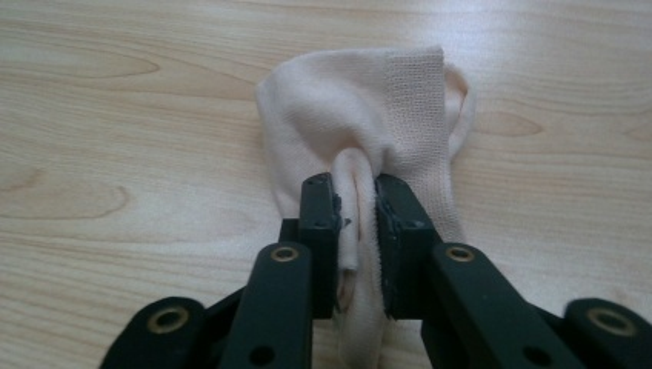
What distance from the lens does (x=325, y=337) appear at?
0.093 m

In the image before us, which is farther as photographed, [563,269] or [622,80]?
[622,80]

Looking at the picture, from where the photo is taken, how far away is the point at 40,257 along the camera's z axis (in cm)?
11.8

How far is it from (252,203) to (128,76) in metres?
0.091

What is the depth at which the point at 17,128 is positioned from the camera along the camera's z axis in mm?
143

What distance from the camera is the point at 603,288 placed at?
10.1 cm

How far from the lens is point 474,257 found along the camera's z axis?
0.066 metres

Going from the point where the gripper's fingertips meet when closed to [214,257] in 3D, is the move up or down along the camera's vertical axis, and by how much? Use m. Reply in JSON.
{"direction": "down", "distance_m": 0.018}

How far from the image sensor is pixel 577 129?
125mm

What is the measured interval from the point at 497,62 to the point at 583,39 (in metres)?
0.040

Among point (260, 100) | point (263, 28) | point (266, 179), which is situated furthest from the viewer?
point (263, 28)

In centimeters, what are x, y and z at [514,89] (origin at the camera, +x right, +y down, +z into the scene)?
(7.7, -3.8, 13.5)

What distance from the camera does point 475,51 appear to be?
0.145 m

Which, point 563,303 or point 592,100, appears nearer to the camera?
point 563,303

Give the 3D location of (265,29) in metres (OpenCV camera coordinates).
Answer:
(-0.029, -0.074, 0.159)

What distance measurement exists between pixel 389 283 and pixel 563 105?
0.110 meters

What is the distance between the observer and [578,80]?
0.135 meters

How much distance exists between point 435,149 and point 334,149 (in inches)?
1.10

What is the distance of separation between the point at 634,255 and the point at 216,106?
15.8 cm

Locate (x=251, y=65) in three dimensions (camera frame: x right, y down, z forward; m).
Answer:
(-0.033, -0.053, 0.150)

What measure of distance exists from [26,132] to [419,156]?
16.2 centimetres

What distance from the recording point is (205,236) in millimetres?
117

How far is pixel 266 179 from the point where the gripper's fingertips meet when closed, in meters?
0.034

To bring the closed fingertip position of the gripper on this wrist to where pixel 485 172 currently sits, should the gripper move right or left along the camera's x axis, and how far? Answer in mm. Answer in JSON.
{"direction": "right", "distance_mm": 49}

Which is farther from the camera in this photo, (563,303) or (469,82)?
(469,82)

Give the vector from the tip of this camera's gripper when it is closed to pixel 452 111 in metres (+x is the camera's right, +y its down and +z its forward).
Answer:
(0.040, -0.035, 0.017)

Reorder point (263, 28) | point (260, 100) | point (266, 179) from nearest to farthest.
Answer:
point (260, 100) → point (266, 179) → point (263, 28)
